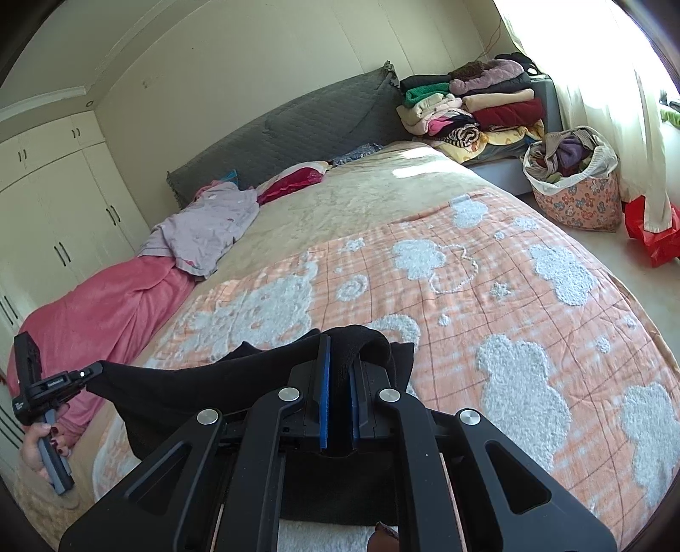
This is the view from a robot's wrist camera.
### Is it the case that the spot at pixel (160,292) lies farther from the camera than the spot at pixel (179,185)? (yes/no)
no

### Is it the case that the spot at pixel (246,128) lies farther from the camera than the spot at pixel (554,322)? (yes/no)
yes

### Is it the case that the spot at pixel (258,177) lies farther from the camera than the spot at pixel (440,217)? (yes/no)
yes

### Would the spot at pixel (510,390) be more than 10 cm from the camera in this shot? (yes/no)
yes

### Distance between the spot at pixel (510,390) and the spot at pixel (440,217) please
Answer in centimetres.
44 cm

